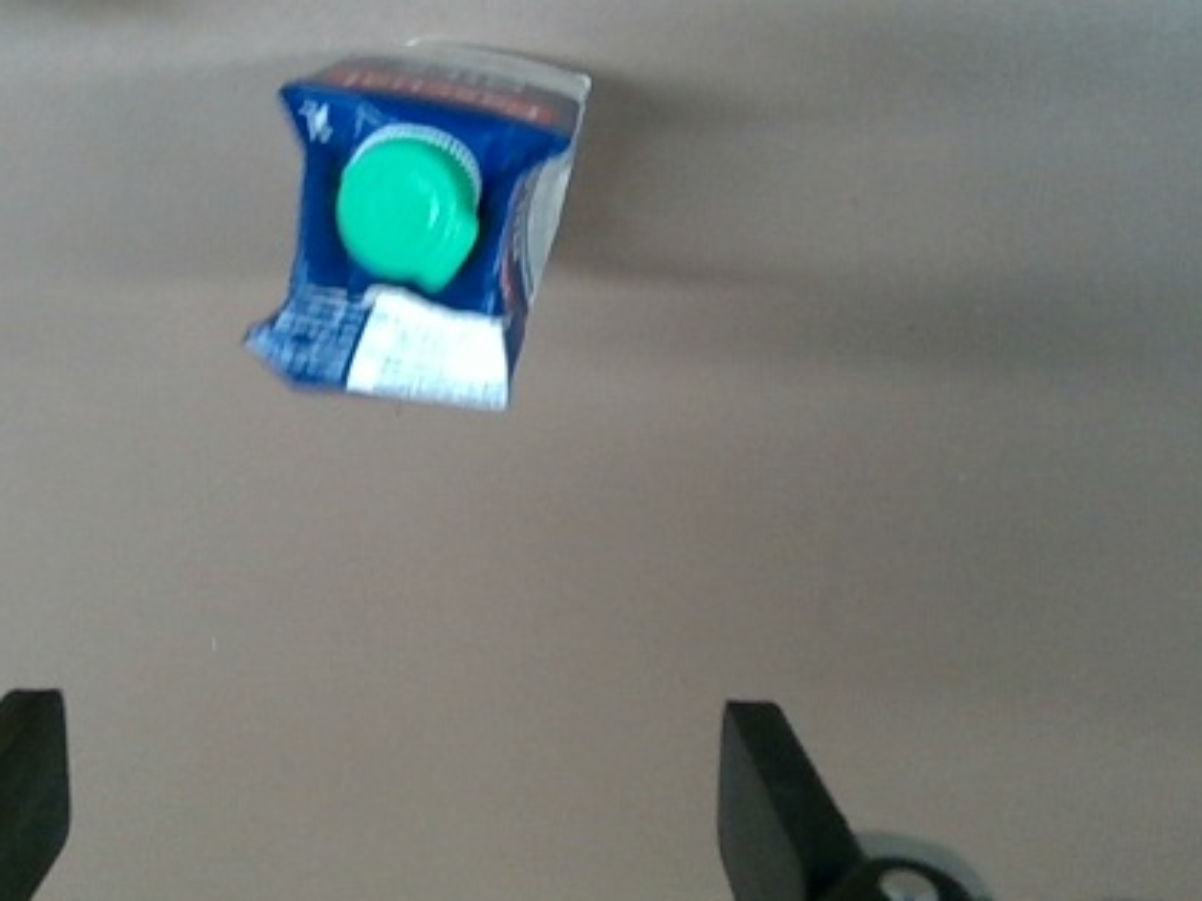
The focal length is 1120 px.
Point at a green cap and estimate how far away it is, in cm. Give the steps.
Pixel: (408, 199)
Endpoints: (389, 278), (431, 132)
Size in pixels = sqrt((431 - 389)^2 + (278 - 132)^2) = 152 px
Real size ≈ 3.5 cm
Depth = focal length * real size / size in pixels = 1120 * 3.5 / 152 = 25.8 cm
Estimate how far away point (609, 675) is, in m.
0.52
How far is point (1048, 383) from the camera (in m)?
0.45
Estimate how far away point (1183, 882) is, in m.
0.52
